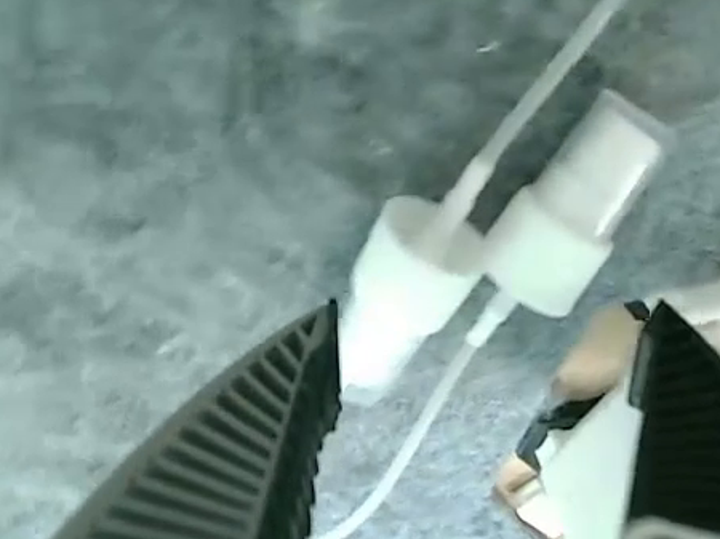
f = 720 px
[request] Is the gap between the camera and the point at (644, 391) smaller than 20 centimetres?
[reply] Yes
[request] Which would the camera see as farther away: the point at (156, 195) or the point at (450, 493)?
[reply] The point at (450, 493)
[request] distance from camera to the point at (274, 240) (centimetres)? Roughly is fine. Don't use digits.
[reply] Fifteen centimetres
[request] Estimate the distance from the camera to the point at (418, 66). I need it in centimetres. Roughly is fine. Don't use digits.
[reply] Thirteen centimetres
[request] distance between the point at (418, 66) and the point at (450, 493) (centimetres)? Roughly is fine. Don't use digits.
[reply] Twelve centimetres
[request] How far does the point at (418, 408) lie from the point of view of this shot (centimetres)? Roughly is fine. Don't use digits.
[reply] Eighteen centimetres
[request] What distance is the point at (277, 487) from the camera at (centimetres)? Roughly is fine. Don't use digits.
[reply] Nine centimetres
